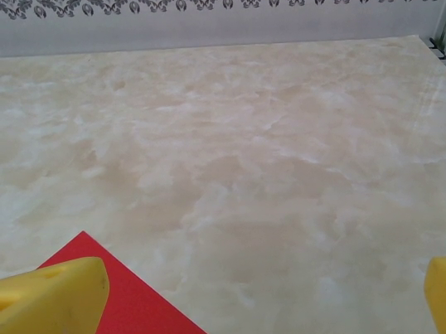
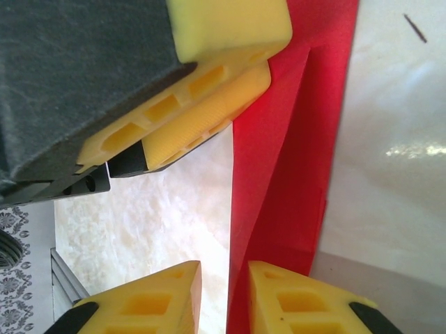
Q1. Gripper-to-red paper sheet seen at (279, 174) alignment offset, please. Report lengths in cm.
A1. right 2.1 centimeters, up 2.5 centimeters

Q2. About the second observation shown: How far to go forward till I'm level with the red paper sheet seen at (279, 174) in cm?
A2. about 2.5 centimeters

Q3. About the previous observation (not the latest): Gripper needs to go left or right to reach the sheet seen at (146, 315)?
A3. left

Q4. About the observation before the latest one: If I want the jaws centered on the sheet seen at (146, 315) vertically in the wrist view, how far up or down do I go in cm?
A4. down 8.6 centimeters

